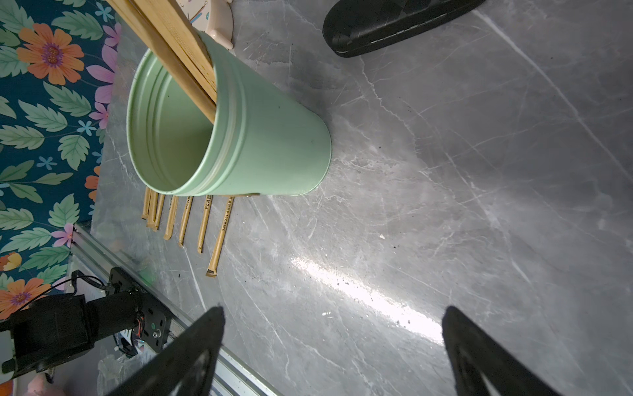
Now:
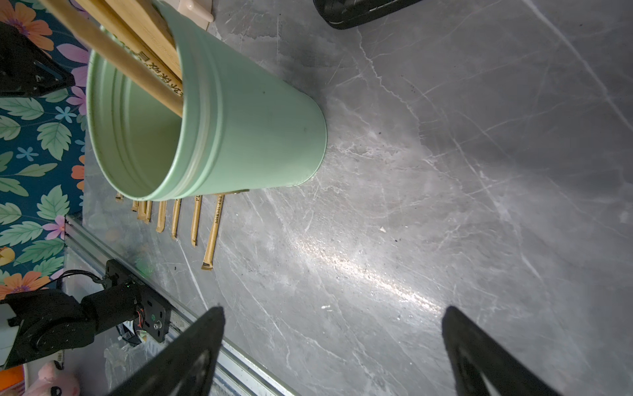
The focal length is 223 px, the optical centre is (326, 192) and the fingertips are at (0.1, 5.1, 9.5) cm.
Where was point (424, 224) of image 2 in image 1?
[421, 231]
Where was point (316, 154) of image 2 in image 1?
[321, 165]
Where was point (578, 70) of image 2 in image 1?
[552, 95]
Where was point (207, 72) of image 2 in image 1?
[235, 87]
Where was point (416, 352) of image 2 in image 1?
[415, 359]
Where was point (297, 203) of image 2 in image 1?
[301, 211]
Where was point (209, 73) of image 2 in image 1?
[236, 87]
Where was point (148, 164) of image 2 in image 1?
[173, 167]
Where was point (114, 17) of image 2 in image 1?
[164, 42]
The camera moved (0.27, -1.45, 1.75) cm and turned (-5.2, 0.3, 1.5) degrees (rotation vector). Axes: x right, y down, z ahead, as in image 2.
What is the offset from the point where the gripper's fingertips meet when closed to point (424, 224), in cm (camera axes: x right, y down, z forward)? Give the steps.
In image 1: (421, 231)
Lens distortion: small
With the camera's turn undone = (421, 231) rotated by (5.2, -0.3, -1.5) degrees = (419, 208)
Disparity in y = 208 - 224 = -16 px
Pixels from centre = 208 - 192 = 16 px
Depth = (focal length * move down - pixels from centre * move ahead) / disparity = (223 * (-1.45) - 16 * 1.75) / (-16) = (-323.35 - 28) / (-16) = -351.35 / (-16) = 22.0 cm
Right of the camera ≈ 9.7 cm
Down from the camera ≈ 2.9 cm
From the fingertips = (right, down, depth) - fingertips = (9.7, 2.9, 22.0) - (0.1, 5.1, 9.5) = (9.6, -2.2, 12.5) cm
Between the fingers? no
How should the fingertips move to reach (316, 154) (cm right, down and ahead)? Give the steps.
In image 1: (321, 165)
Lens distortion: small
With the camera's turn undone = (321, 165) rotated by (5.2, -0.3, -1.5) degrees = (319, 144)
Disparity in y = 144 - 154 = -10 px
Pixels from centre = 144 - 192 = -48 px
Depth = (focal length * move down - pixels from centre * move ahead) / disparity = (223 * (-1.45) - (-48) * 1.75) / (-10) = (-323.35 - (-84)) / (-10) = -239.35 / (-10) = 23.9 cm
Right of the camera ≈ -1.0 cm
Down from the camera ≈ -3.9 cm
From the fingertips = (right, down, depth) - fingertips = (-1.0, -3.9, 23.9) - (0.1, 5.1, 9.5) = (-1.1, -9.0, 14.4) cm
Between the fingers? no
